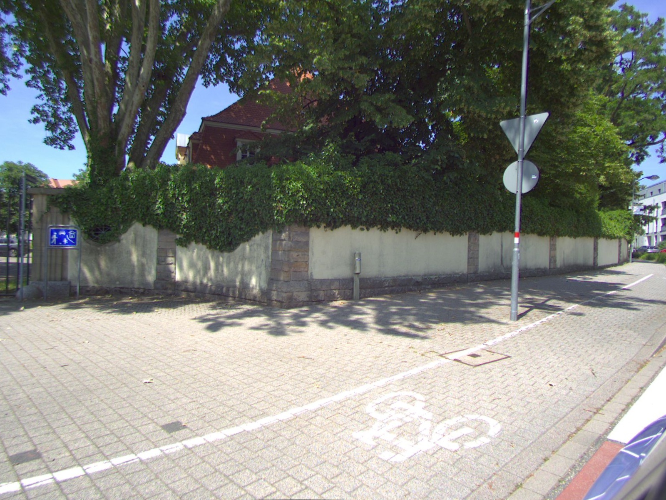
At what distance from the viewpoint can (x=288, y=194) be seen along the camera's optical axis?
28.3 ft

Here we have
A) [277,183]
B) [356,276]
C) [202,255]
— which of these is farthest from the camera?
[202,255]

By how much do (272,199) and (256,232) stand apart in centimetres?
117

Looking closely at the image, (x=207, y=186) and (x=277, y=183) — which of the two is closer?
(x=277, y=183)

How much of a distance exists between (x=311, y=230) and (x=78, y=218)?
6785mm

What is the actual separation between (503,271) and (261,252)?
8.57 m

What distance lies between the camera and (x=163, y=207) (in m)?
10.6

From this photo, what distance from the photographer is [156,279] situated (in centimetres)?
1093

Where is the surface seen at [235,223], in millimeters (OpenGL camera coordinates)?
(-2358, 620, -9777)

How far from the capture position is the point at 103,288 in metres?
11.0

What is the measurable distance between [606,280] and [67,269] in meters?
16.8

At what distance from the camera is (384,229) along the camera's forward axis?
10552mm

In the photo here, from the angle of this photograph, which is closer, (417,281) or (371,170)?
(371,170)

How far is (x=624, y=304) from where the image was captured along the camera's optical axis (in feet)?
31.3

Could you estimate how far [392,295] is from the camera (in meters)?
10.2

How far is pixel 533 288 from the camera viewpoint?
458 inches

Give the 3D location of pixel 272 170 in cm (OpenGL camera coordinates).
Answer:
(-129, 164, -876)

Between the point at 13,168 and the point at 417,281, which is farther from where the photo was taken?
the point at 13,168

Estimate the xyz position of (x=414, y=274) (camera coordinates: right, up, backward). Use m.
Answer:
(2.16, -0.63, -11.23)

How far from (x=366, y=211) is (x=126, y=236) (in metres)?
6.68

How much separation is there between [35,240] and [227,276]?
547cm

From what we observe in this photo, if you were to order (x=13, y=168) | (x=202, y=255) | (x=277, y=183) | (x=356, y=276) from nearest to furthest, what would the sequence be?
(x=277, y=183) → (x=356, y=276) → (x=202, y=255) → (x=13, y=168)

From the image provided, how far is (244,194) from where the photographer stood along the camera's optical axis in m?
9.44
